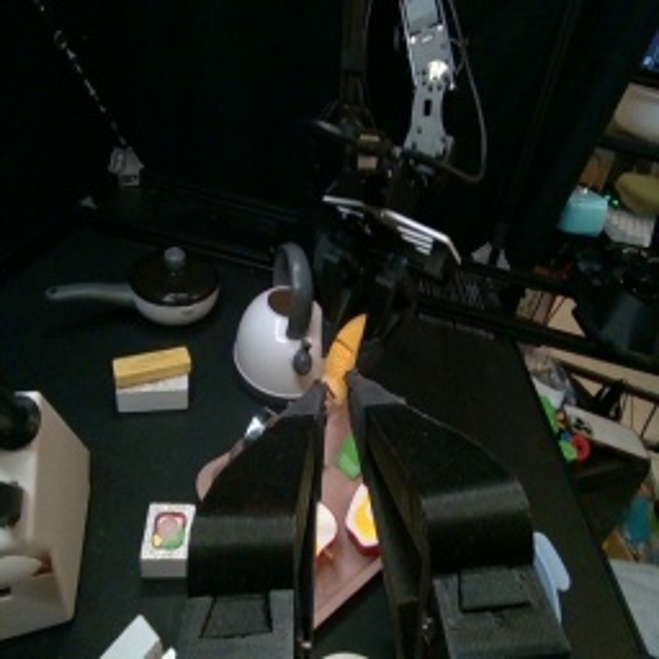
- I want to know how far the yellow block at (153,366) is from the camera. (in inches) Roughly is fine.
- 16 in
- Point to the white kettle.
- (271,333)
